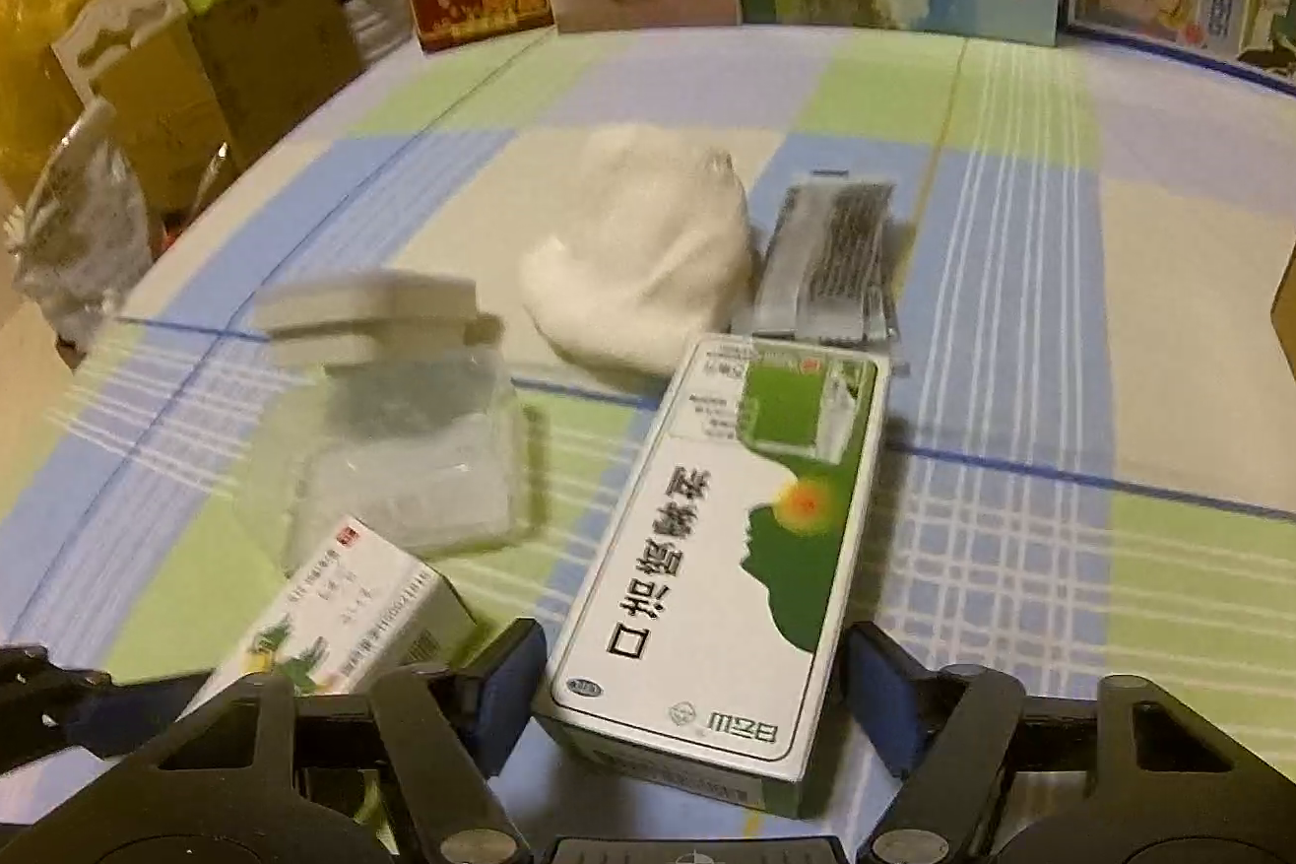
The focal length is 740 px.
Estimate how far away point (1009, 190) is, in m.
0.27
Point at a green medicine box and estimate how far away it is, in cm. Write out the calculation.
Location: (734, 557)
Opposite edges: (611, 523), (852, 581)
Apparent span = sqrt((852 - 611)**2 + (581 - 523)**2) = 248 px
Real span ~ 5.4 cm
Distance = focal length * real span / apparent span = 740 * 5.4 / 248 = 16.1 cm
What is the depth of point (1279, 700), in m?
0.14
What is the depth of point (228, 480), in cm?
23.3
